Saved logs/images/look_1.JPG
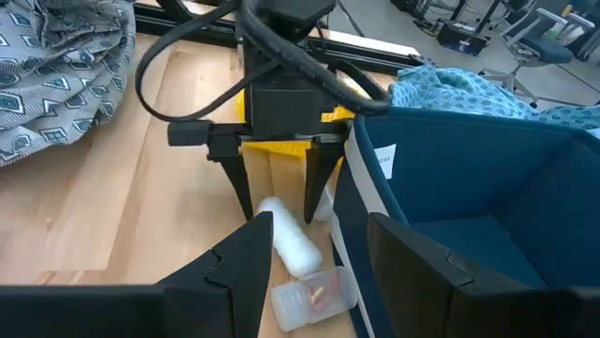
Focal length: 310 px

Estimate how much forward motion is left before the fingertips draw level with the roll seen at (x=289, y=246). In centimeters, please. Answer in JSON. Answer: {"value_cm": 12.4}
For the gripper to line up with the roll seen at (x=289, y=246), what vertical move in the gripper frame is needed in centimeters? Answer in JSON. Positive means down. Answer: {"down_cm": 9.4}
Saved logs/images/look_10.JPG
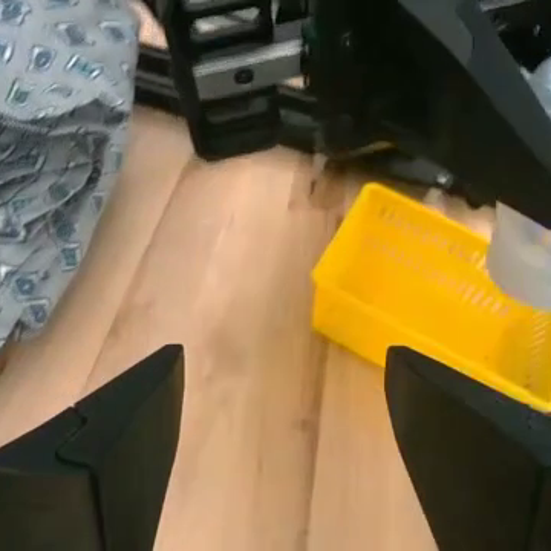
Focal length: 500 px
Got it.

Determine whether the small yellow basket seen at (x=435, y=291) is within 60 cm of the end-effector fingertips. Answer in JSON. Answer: {"value": true}
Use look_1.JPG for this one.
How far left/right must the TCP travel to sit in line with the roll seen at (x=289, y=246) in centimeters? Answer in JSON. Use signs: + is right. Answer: {"right_cm": -1.8}
